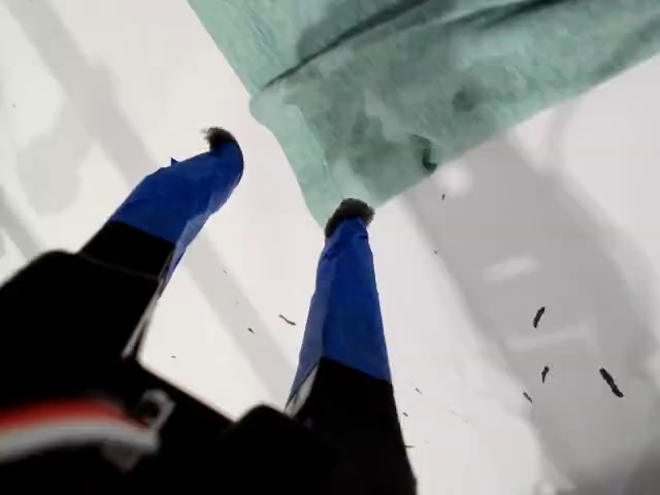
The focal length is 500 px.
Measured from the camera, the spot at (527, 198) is 194 millimeters away.
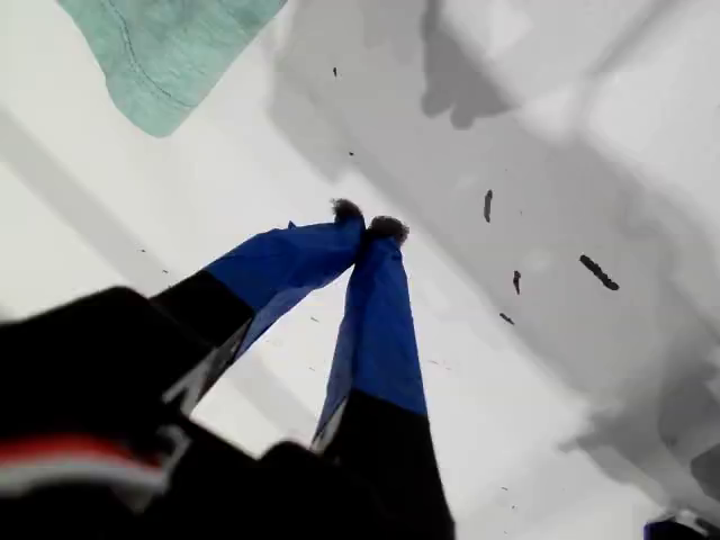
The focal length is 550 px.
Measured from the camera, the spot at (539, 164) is 166 millimeters away.
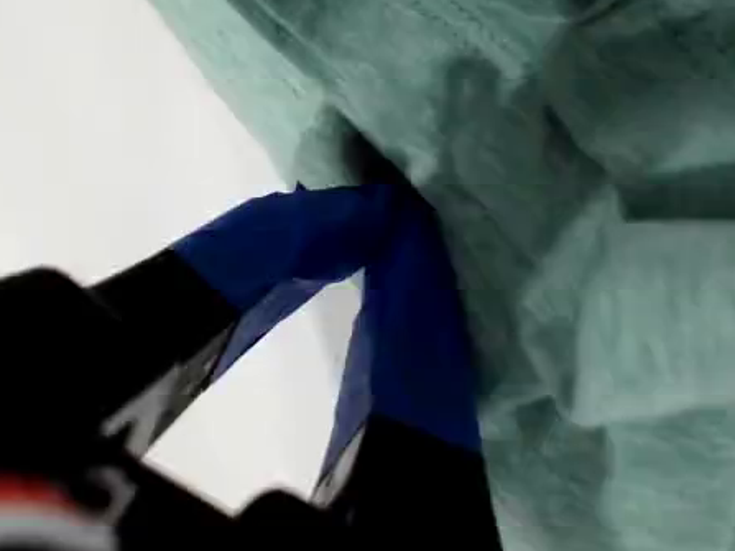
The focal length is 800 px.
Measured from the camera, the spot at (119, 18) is 206 millimeters away.
